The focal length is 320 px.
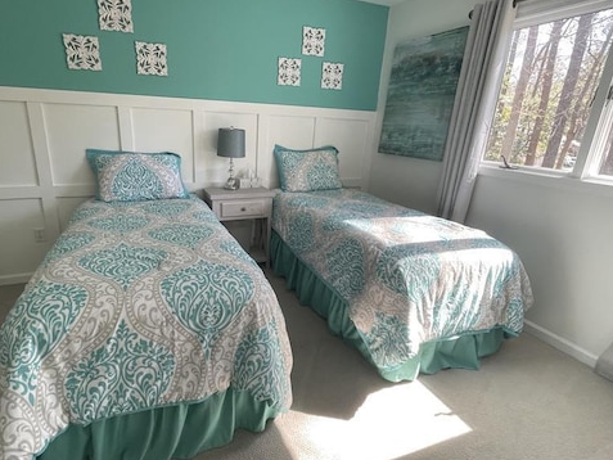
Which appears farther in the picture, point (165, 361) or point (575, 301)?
point (575, 301)

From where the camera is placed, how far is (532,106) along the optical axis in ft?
7.99

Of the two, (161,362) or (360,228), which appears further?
(360,228)

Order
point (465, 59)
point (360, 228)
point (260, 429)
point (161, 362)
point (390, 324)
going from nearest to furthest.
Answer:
1. point (161, 362)
2. point (260, 429)
3. point (390, 324)
4. point (360, 228)
5. point (465, 59)

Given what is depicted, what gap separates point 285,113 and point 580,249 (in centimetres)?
238

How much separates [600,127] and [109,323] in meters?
2.71

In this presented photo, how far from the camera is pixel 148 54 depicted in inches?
93.0

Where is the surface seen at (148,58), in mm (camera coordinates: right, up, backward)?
(-1244, 1336, -2370)

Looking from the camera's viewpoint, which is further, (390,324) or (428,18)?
(428,18)

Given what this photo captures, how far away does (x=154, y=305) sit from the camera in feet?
3.56

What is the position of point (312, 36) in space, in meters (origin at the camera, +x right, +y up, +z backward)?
(0.03, 1.76, -2.95)

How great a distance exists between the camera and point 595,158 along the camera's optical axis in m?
2.12

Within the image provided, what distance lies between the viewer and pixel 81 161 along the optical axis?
2.33 m

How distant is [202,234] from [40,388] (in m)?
0.91

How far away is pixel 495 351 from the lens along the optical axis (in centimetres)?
211

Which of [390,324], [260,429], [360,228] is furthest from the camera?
[360,228]

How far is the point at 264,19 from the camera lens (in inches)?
107

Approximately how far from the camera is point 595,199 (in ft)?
6.80

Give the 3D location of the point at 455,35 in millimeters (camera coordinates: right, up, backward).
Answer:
(1139, 1531, -2685)

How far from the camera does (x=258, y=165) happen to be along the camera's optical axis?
10.0 ft

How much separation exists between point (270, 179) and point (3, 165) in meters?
2.13

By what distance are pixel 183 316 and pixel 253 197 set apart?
1730 mm

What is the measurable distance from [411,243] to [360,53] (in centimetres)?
227
